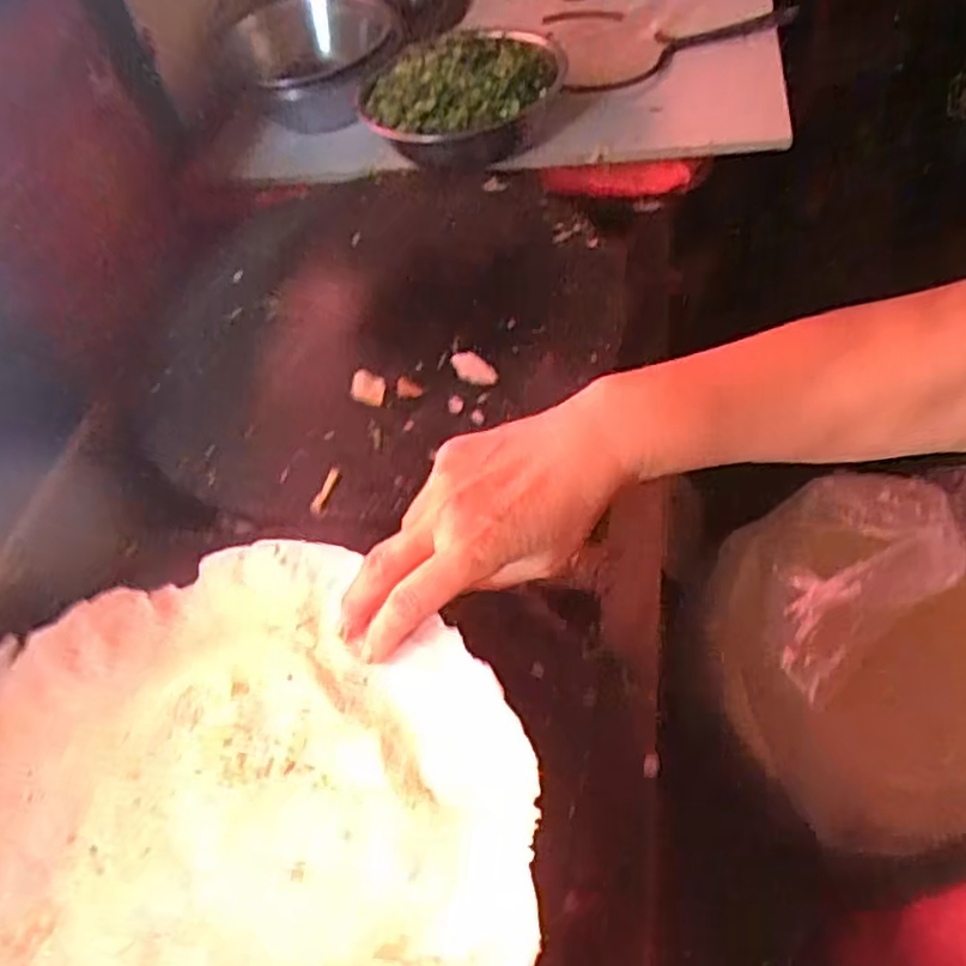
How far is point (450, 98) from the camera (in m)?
0.68
